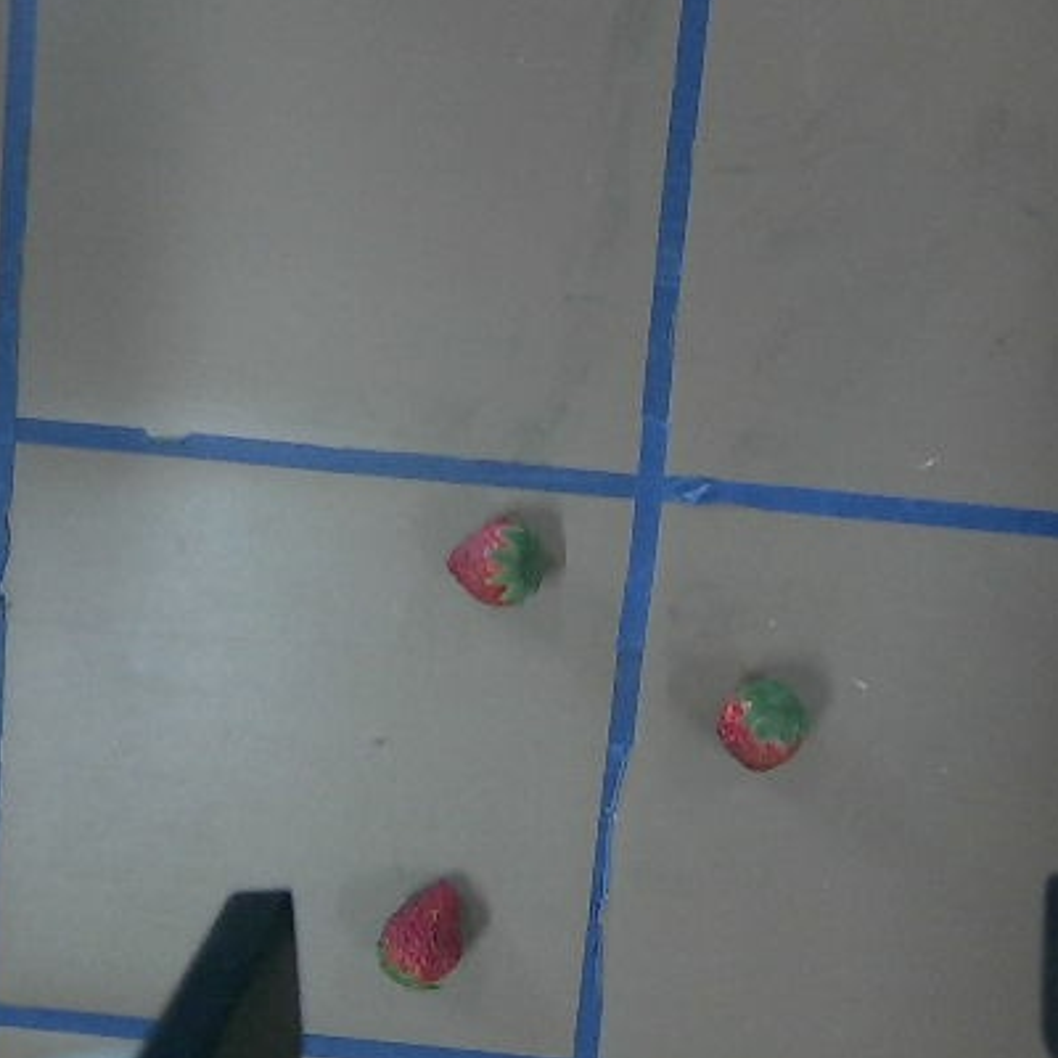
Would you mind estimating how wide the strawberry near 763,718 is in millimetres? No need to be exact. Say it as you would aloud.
Thirty millimetres.
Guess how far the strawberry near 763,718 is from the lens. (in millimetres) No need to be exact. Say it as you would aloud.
Four hundred forty millimetres.
